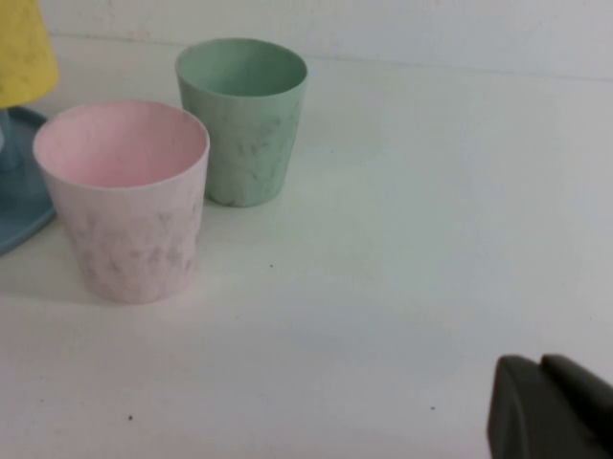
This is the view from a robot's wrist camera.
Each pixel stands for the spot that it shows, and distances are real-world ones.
The segment joining the spot at [319, 370] and the spot at [469, 397] has a length of 77 mm.
The spot at [583, 196] lies at roughly 448 mm from the camera.
Between the spot at [479, 374] and the spot at [316, 82], the object deeper in the scene is the spot at [316, 82].
The spot at [469, 397] lies at roughly 297 mm from the camera.
